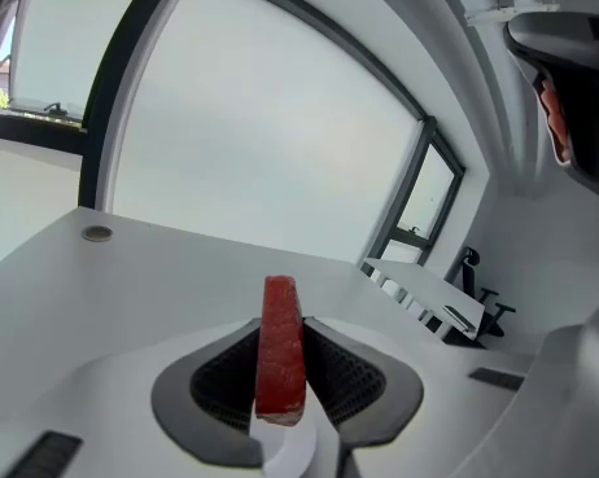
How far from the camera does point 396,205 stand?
1.29m

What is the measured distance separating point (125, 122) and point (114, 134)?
59mm

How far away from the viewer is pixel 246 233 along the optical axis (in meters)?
0.94

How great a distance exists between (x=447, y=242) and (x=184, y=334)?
2.15 metres

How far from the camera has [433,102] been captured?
90.9 cm

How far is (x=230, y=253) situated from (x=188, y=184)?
0.45 metres

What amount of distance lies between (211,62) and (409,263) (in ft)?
5.03

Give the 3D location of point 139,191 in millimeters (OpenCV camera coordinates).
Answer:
(-633, -183, 619)

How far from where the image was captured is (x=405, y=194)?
1.25m

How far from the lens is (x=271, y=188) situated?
2.905ft

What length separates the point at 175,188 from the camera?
2.256 feet

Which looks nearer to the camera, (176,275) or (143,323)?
(143,323)

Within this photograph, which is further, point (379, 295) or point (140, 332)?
point (379, 295)

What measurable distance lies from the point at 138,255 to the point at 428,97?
1493 mm

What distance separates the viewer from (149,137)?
557 millimetres

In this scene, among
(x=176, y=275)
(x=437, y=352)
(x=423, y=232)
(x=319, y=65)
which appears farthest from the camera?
(x=423, y=232)

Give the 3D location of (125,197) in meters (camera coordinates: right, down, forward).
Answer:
(-0.692, -0.156, 0.600)

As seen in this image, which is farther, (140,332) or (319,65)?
(319,65)

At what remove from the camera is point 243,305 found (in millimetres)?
331

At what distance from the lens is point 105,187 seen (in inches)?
20.66

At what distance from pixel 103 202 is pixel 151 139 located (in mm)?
314

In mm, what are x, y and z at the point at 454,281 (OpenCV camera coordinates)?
(1762, 508, 1940)

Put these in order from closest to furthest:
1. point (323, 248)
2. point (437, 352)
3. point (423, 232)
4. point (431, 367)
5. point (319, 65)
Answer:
point (431, 367), point (437, 352), point (319, 65), point (323, 248), point (423, 232)
